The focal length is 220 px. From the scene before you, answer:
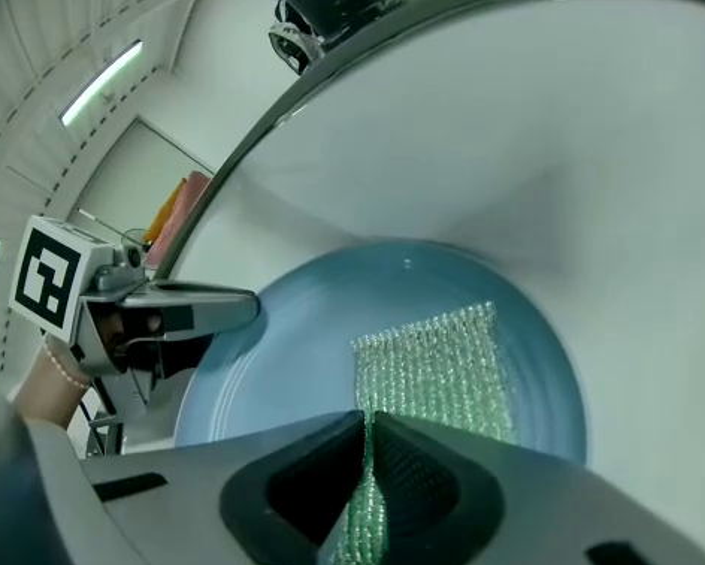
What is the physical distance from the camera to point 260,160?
0.194 meters

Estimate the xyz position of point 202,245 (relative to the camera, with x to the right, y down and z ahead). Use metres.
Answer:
(-0.180, -0.047, 0.246)

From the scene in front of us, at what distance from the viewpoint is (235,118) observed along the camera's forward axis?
10.843 ft

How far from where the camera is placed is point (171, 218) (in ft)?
3.134

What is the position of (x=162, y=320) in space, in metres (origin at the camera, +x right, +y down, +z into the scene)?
(-0.134, 0.024, 0.132)

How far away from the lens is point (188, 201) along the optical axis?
0.968m

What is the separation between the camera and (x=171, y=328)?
13.6 cm

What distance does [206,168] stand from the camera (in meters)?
3.488

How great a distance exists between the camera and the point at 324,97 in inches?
5.09

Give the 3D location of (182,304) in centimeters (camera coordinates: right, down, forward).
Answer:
(-12.3, 1.3, 14.3)

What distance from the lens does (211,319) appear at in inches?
6.29

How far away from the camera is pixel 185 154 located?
10.534ft
